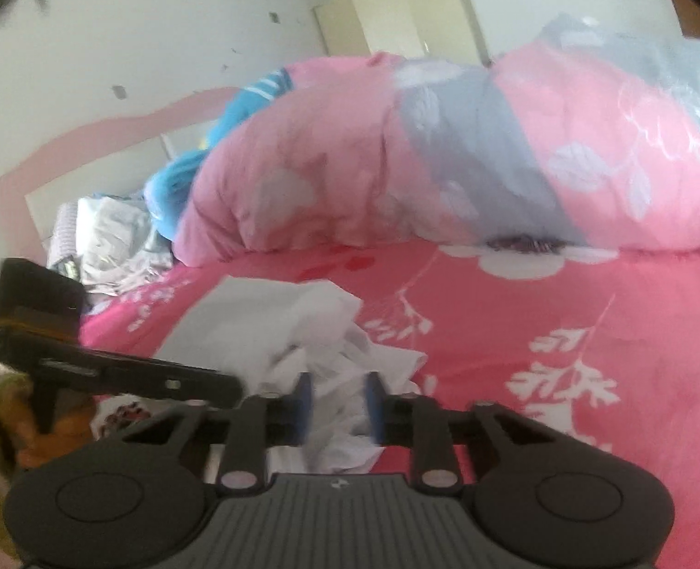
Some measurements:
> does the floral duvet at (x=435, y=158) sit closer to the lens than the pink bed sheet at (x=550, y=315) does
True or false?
false
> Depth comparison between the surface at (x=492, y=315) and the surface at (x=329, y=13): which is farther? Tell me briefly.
Looks like the surface at (x=329, y=13).
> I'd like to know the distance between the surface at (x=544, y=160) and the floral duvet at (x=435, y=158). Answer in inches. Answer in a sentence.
It's about 5.0 inches.
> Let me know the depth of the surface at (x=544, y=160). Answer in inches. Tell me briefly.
Close to 11.2 inches.
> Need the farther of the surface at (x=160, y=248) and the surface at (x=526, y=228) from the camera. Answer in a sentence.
The surface at (x=160, y=248) is deeper.
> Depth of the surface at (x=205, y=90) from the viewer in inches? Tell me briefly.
Approximately 53.7 inches.
